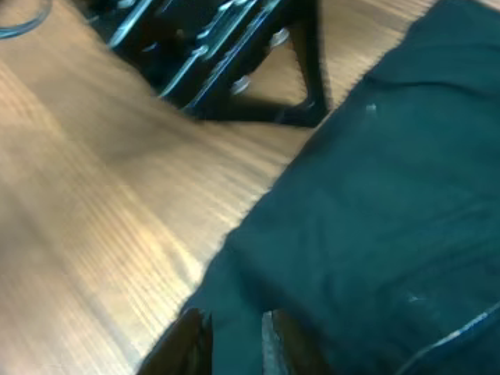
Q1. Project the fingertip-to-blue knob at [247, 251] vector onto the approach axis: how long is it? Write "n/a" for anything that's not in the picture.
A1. n/a

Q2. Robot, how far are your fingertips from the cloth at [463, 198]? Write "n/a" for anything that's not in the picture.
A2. Approximately 0.192 metres

